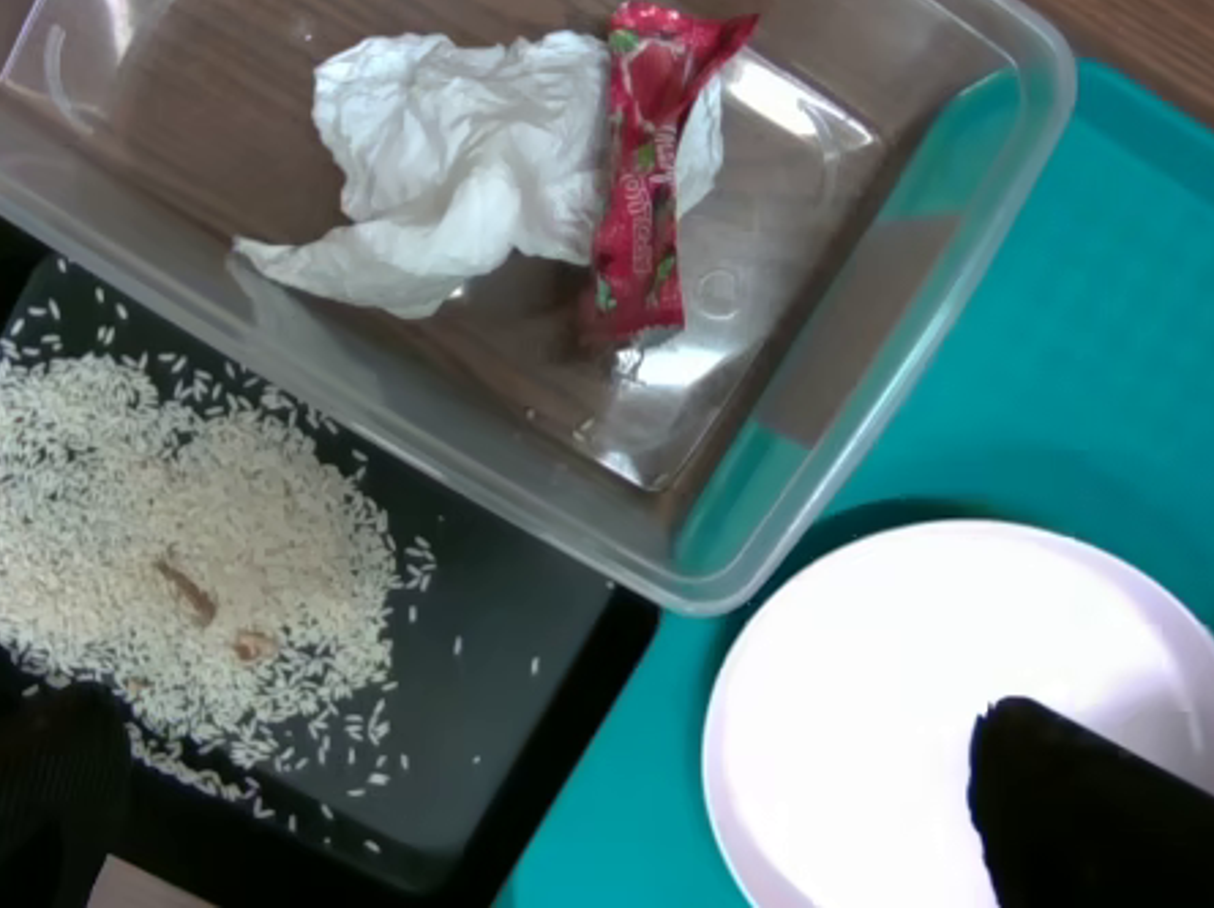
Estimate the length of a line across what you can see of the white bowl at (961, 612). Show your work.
Real span ~ 20.1 cm
Edge pixels: (705, 793), (1209, 632)
Span in pixels = sqrt((1209 - 705)**2 + (793 - 632)**2) = 529 px
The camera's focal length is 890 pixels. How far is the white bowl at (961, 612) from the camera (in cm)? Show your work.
Distance from the camera = focal length * real span / span in pixels = 890 * 20.1 / 529 = 33.8 cm
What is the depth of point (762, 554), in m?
0.243
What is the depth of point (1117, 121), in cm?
32.0
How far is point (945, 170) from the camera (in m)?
0.284
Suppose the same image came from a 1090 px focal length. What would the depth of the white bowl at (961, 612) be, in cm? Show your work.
Distance from the camera = focal length * real span / span in pixels = 1090 * 20.1 / 529 = 41.4 cm
